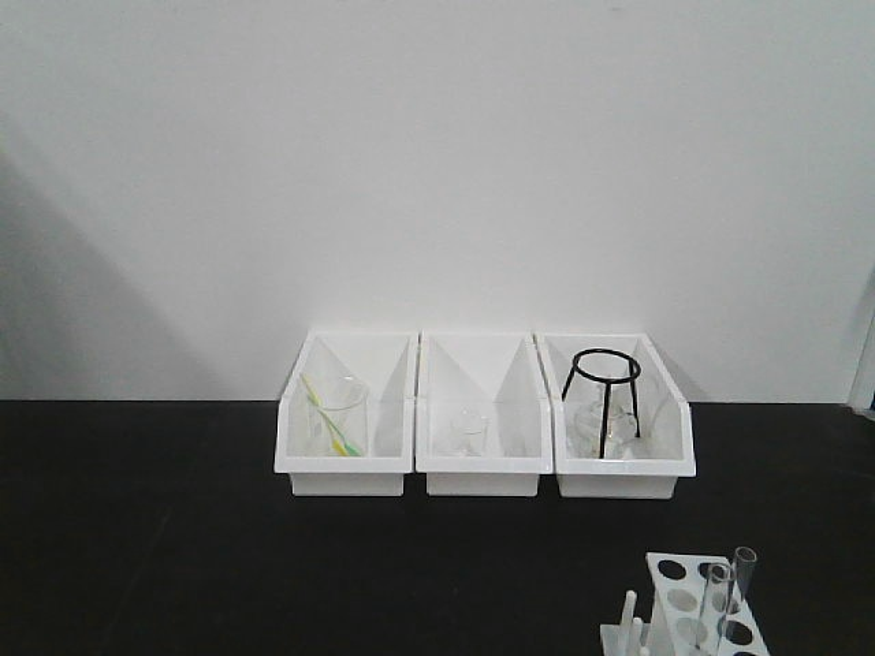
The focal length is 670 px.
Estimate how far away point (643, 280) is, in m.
0.909
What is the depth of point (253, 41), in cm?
78.9
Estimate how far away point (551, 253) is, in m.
0.889
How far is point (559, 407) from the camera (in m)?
0.776
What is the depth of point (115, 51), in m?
0.791
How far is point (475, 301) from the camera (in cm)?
92.1
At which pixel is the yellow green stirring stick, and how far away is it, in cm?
(339, 444), 87.2 cm
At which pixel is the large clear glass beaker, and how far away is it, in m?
(335, 406), 0.957 m
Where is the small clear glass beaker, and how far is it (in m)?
(470, 412), 0.956 m
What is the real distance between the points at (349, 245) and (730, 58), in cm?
51.6
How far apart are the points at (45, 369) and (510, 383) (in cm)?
66.6
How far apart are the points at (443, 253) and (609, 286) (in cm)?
22.7
